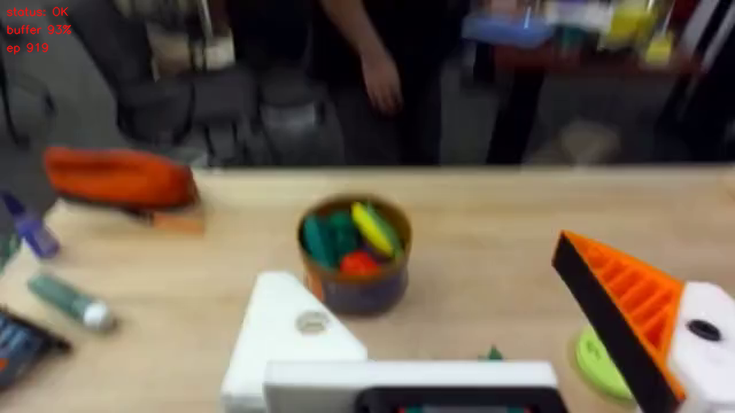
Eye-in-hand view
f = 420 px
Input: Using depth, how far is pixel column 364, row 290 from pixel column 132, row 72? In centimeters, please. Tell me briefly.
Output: Roughly 154.4 centimetres in a straight line.
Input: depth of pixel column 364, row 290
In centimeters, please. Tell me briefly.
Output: About 47.4 centimetres.
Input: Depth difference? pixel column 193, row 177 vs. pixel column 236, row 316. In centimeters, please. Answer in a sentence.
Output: My estimate is 15.3 centimetres.
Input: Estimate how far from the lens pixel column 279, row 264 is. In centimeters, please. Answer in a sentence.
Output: It's about 58.2 centimetres away.
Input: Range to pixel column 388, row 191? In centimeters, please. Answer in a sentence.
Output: I'd say 70.4 centimetres.
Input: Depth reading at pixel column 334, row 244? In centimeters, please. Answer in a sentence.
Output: It's roughly 50.6 centimetres from the lens.
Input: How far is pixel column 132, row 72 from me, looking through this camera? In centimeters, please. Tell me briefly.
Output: Around 158.5 centimetres.
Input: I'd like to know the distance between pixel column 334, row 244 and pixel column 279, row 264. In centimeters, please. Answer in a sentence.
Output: They're about 11.7 centimetres apart.
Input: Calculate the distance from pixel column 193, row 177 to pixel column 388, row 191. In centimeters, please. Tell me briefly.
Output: 31.8 centimetres
